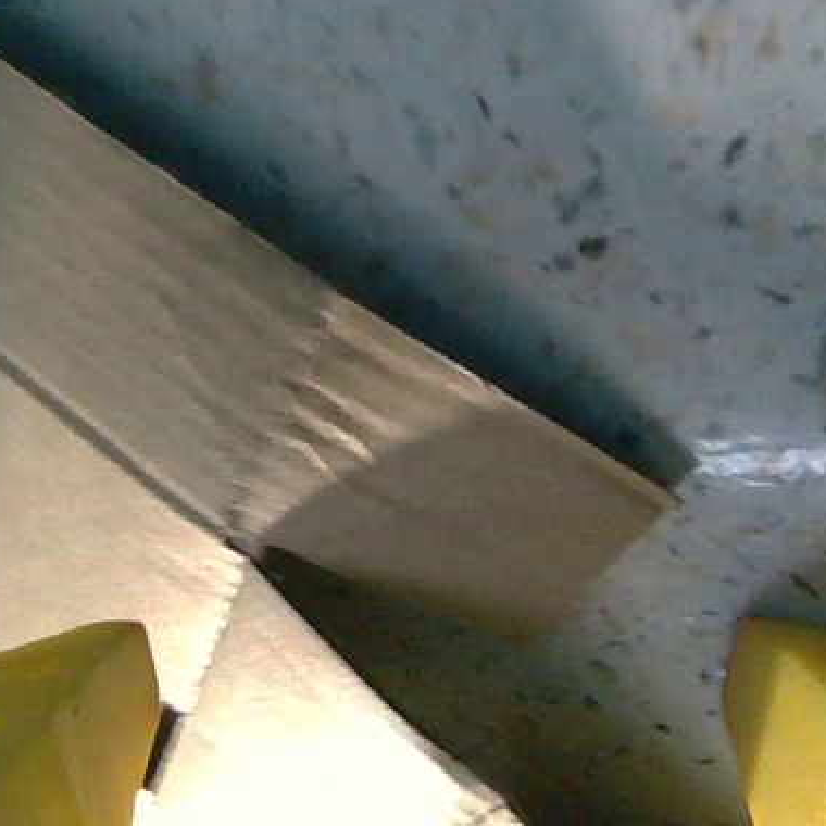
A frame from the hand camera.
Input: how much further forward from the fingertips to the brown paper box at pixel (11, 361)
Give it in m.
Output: 0.038m or so.
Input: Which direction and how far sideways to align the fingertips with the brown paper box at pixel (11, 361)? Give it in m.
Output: Just about 0.060m to the left.
